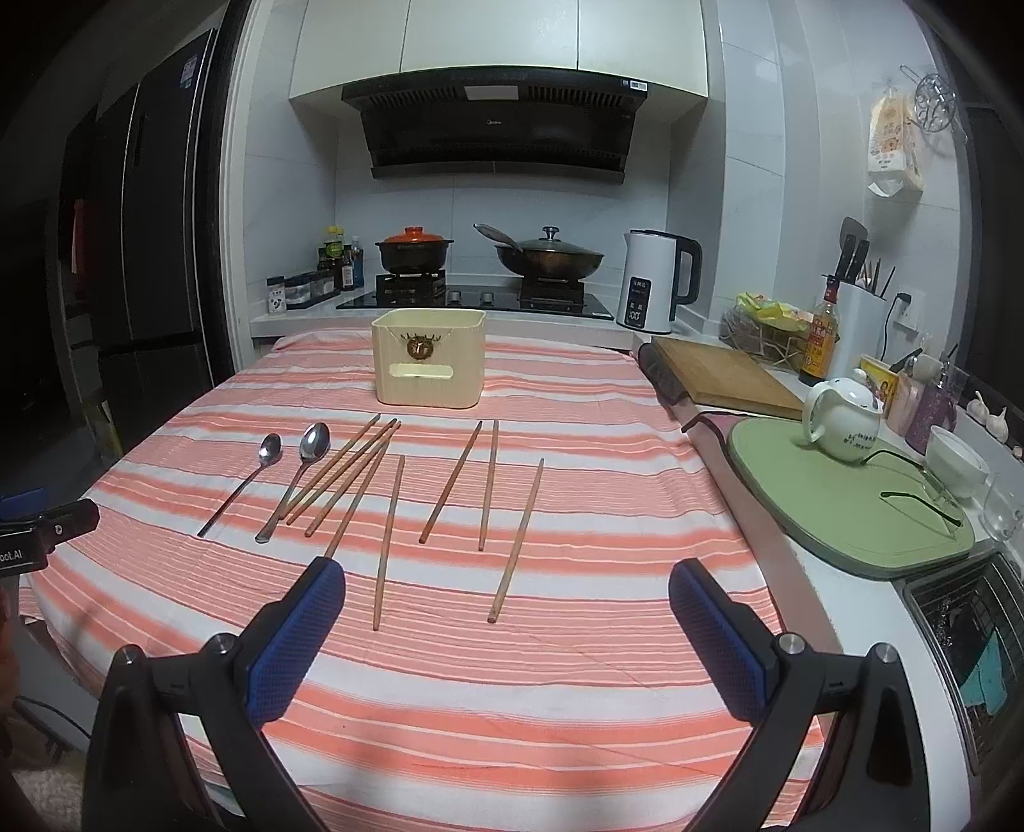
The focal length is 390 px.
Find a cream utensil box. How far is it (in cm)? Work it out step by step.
Pixel: (428, 353)
Edge pixels: (374, 357), (483, 358)
Size in pixels = sqrt((483 - 374)**2 + (358 - 357)**2) = 109 px
Physical size ~ 16.2 cm
Depth = focal length * physical size / size in pixels = 390 * 16.2 / 109 = 58.0 cm
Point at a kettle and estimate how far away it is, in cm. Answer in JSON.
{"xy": [648, 299], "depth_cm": 80.4}
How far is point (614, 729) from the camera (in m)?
0.190
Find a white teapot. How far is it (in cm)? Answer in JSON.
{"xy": [840, 408], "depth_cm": 32.5}
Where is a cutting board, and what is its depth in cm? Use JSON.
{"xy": [720, 377], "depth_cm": 54.1}
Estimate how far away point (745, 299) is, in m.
0.812
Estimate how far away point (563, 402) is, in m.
0.600
